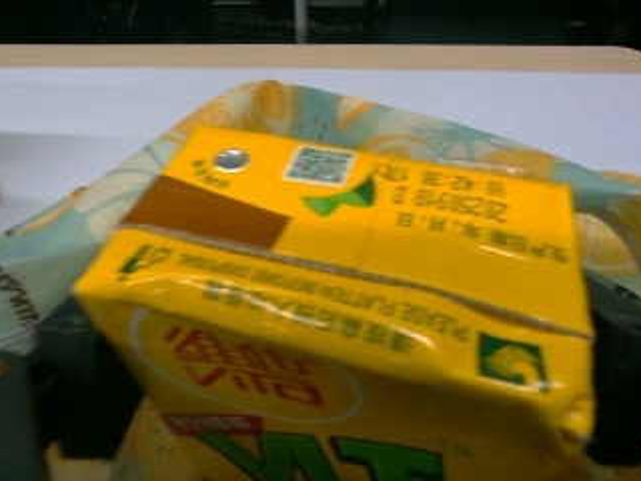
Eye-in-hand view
<question>Give me the range from the camera to pixel (197, 425).</question>
<answer>Roughly 7.7 centimeters</answer>
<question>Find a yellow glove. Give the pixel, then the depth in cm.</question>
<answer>Yellow glove not found</answer>
